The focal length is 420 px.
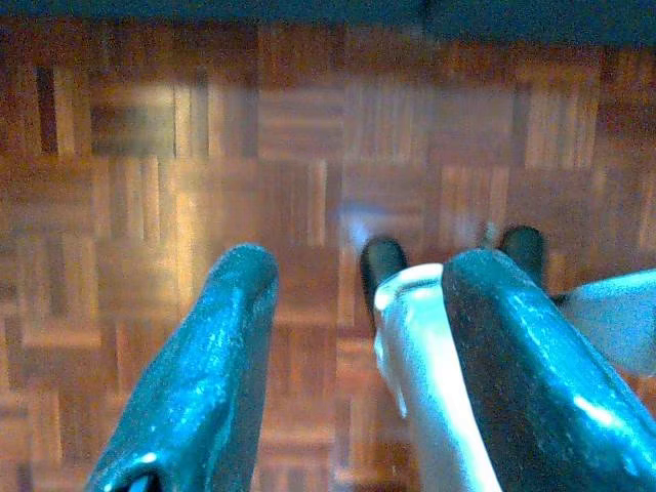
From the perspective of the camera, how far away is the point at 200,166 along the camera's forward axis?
0.636 m

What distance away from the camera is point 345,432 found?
0.691 m

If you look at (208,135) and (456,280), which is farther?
(208,135)

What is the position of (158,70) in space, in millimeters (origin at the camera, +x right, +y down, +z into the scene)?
(-261, -256, 621)

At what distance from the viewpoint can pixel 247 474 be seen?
0.067 meters

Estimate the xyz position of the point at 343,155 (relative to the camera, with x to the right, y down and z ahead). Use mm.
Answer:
(19, -132, 642)

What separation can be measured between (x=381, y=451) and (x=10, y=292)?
2.154 ft

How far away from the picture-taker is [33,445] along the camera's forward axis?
678mm

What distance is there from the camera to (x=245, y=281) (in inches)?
3.10

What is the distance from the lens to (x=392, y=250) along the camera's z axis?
0.623 meters

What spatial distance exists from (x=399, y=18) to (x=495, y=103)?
0.640 feet

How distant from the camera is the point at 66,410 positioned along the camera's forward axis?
2.208 feet

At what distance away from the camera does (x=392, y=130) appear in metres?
0.641

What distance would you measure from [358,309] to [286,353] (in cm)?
13.7

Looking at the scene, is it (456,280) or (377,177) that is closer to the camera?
(456,280)

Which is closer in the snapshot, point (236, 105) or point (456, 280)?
point (456, 280)

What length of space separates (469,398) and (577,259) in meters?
0.686

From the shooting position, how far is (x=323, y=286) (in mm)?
663

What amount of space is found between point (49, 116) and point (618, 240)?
0.911 m

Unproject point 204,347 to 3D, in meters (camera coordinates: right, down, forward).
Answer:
(-0.019, 0.016, 0.061)

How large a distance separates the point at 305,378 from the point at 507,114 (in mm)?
530
